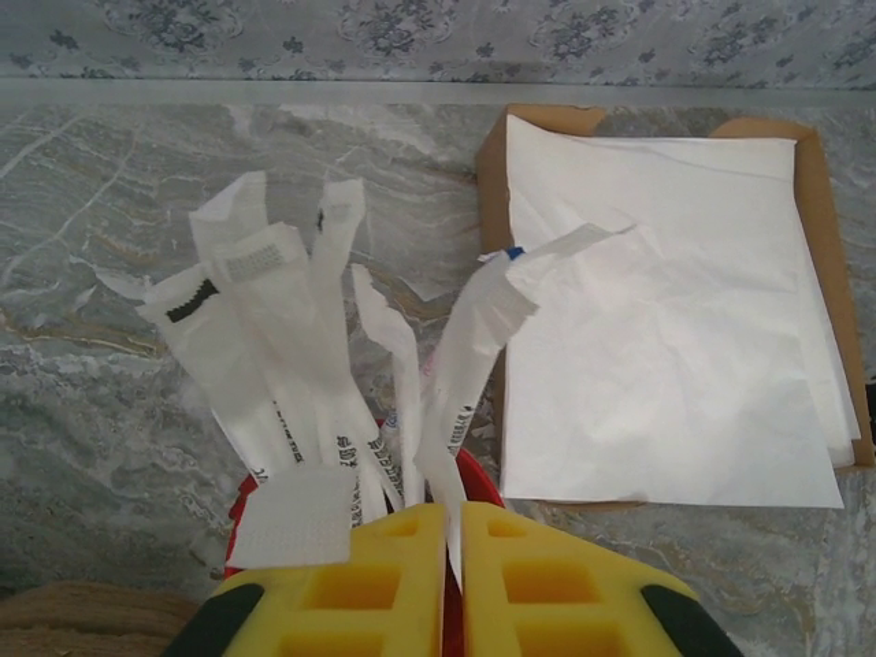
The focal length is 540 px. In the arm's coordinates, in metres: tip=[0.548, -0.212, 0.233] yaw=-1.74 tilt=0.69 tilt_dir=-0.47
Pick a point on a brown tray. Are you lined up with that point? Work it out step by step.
Brown tray: pixel (489, 192)
Where the gripper would land, going straight down: (361, 471)
Gap right in the image ~ 0.066 m
Gap up in the image ~ 0.156 m
Image right, in the arm's axes = (cos(yaw), sin(yaw)) = (cos(-1.74), sin(-1.74)) = (-0.168, -0.986)
Image up, in the arm's axes = (-sin(yaw), cos(yaw)) = (0.986, -0.168)
Move = gap right * image right + gap up * image up = 0.066 * (-0.168, -0.986) + 0.156 * (0.986, -0.168) = (0.143, -0.091) m
Goal = tip + move = (0.548, -0.212) + (0.143, -0.091) = (0.691, -0.303) m
Length of the move = sqrt(0.143**2 + (-0.091)**2) = 0.169 m
Lined up (within 0.02 m)? 0.169 >= 0.02, so no
